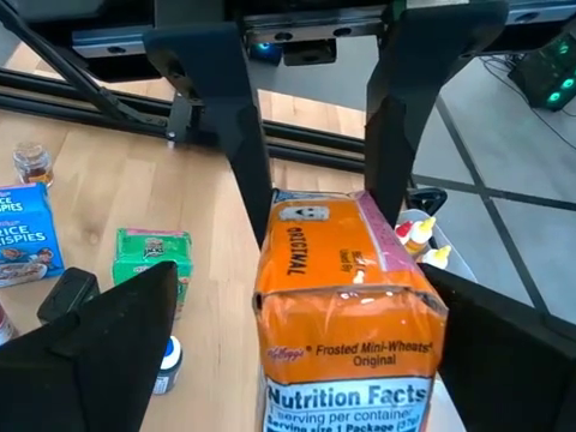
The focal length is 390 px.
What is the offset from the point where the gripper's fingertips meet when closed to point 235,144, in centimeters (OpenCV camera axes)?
(-2.0, -4.1, 1.4)

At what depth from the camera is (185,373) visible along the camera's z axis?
16.66 inches

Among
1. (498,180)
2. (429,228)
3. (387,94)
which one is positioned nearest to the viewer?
(387,94)

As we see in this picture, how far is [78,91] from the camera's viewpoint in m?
0.60

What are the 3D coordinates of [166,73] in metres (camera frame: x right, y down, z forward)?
(-0.041, -0.048, 0.128)

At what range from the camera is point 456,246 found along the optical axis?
1951 mm

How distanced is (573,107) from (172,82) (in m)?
4.09

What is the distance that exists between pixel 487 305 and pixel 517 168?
9.484 ft

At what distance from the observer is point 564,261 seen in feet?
7.04

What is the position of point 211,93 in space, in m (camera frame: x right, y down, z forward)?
(-0.024, -0.039, 0.120)

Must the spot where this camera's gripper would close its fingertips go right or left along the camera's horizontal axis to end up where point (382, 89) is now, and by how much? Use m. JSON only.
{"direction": "right", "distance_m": 0.028}

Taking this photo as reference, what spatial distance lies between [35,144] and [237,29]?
1.612 ft

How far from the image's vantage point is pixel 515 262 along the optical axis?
201.8 centimetres

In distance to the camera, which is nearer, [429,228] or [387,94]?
[387,94]

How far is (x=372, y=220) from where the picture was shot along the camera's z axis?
0.10 m

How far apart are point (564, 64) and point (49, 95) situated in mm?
3540

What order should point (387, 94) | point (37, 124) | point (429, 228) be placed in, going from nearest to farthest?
point (387, 94) < point (429, 228) < point (37, 124)

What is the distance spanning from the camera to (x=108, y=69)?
0.16 m

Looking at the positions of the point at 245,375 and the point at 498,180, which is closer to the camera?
the point at 245,375

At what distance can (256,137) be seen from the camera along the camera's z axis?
123mm

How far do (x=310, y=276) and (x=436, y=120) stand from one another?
2.82 metres

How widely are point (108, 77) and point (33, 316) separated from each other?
36.2 centimetres

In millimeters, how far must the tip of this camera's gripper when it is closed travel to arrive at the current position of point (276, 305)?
32

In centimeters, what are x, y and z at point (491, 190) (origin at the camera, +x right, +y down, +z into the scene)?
(117.9, -15.1, 234.1)

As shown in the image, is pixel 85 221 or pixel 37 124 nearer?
pixel 85 221

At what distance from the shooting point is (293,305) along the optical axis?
0.256 feet

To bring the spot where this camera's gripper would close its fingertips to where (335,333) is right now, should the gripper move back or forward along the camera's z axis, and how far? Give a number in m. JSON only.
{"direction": "back", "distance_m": 0.031}
